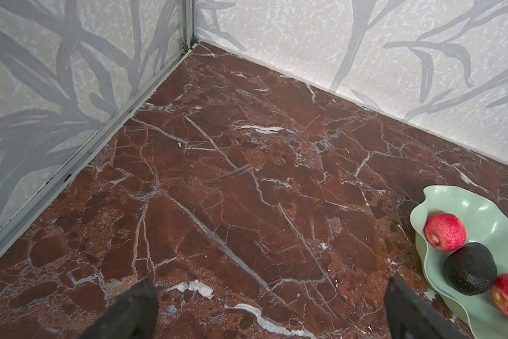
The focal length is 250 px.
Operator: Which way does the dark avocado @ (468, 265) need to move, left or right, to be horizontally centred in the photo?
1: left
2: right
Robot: 1
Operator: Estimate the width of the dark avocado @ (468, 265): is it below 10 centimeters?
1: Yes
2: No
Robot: 1
